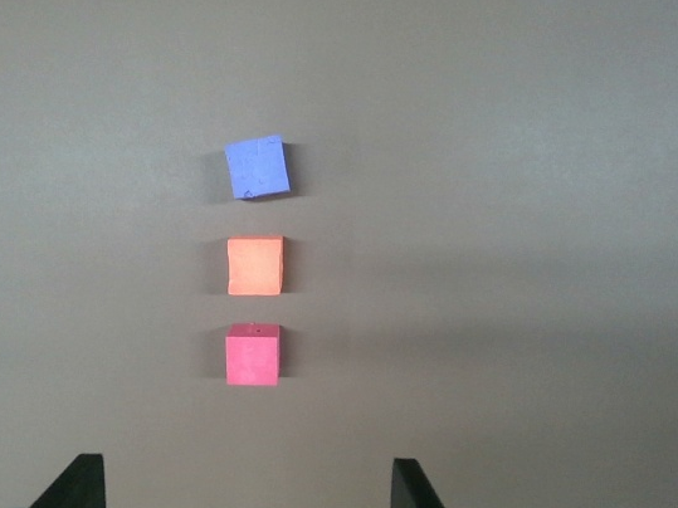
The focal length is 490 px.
What's the z-distance of the pinkish-red cube located at (x=252, y=355) from the camera? [m] Answer in JSON. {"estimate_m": 0.566}
How much is the distance from the pinkish-red cube located at (x=252, y=355) to the purple-blue cube located at (x=257, y=166)? [m] Answer in JSON. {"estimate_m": 0.212}
Confirm or deny: the purple-blue cube located at (x=257, y=166) is wider than 0.02m. Answer in JSON. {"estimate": true}
I'm about to grab the orange block. How wide is it? [m] Answer in JSON. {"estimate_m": 0.062}
How broad is the pinkish-red cube located at (x=252, y=355)? [m] Answer in JSON. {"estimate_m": 0.063}
